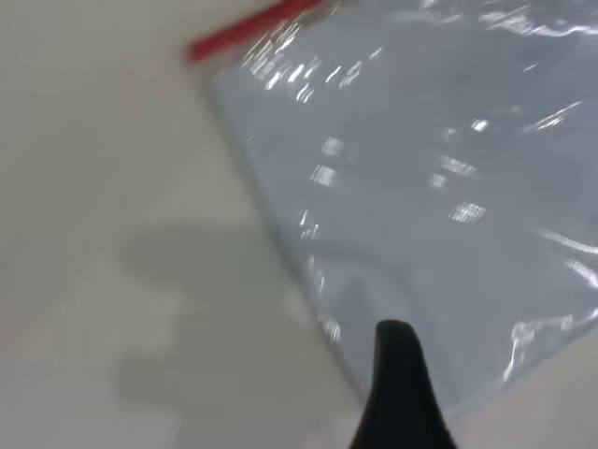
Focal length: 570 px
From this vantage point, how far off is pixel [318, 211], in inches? 12.5 inches, roughly.
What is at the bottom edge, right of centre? It is a dark, pointed tip, most likely part of the gripper.
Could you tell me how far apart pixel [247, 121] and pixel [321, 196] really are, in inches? My estimate is 2.3 inches.
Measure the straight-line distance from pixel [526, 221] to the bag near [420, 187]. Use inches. They're about 2.5 inches apart.
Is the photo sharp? No, it is rather blurry and soft overall.
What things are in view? A clear, shiny plastic bag with a red strip along its top edge lies on a pale surface, with a dark gripper tip in front.
